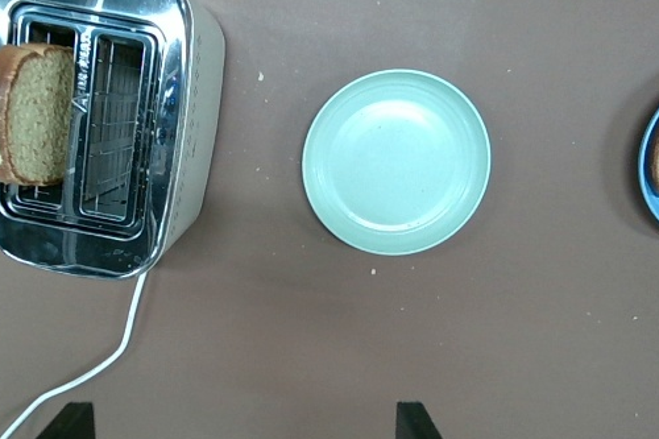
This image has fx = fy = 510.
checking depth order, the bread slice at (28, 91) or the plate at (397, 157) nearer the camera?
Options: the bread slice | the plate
the bread slice

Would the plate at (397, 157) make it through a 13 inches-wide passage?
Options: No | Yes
Yes

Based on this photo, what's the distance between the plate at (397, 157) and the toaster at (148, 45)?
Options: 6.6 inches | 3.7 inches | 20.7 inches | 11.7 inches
11.7 inches

